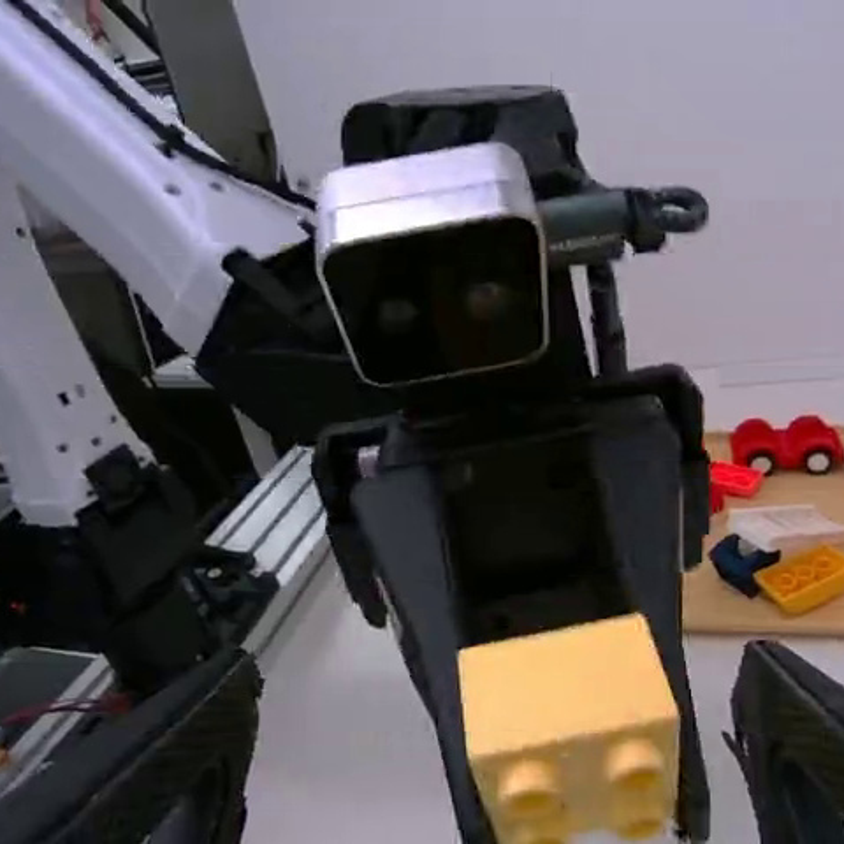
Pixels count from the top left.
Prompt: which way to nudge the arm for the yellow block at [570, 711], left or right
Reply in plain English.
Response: The yellow block at [570, 711] is positioned to the gripper's right.

